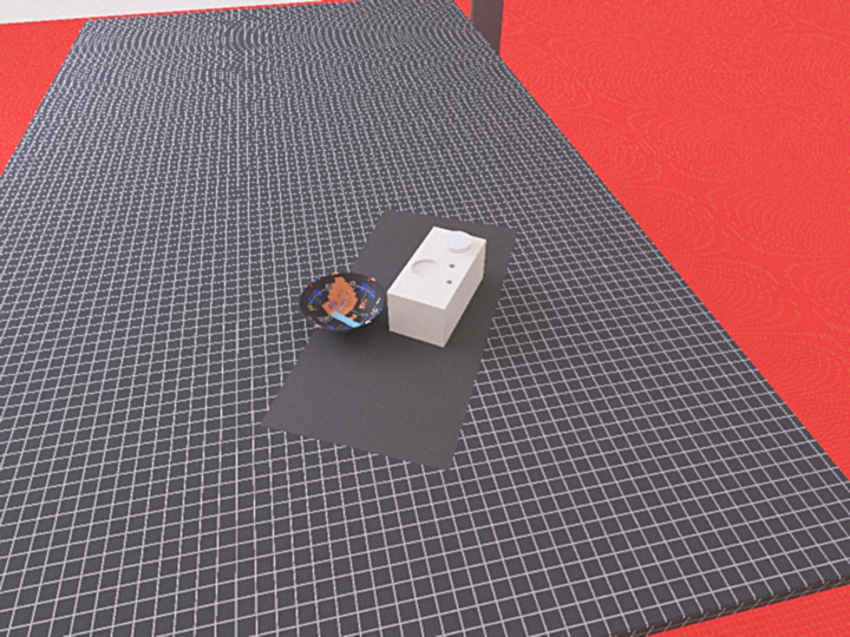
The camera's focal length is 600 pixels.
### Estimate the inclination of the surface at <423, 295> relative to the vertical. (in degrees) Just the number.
89

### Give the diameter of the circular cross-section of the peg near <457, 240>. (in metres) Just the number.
0.04

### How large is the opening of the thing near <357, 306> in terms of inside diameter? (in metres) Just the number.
0.10

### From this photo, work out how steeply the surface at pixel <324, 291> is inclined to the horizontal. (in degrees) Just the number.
48

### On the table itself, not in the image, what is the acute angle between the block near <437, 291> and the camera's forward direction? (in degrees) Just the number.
24

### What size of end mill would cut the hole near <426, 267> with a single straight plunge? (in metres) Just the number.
0.04

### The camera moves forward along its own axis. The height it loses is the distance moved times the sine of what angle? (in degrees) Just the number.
44

